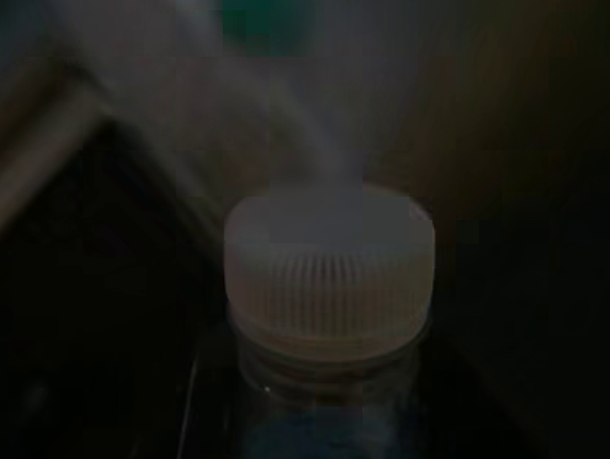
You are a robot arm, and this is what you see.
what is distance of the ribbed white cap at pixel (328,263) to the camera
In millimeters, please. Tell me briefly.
68 mm, roughly.
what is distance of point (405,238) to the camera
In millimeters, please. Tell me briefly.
73 mm, roughly.
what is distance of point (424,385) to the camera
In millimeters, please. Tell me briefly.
80 mm, roughly.
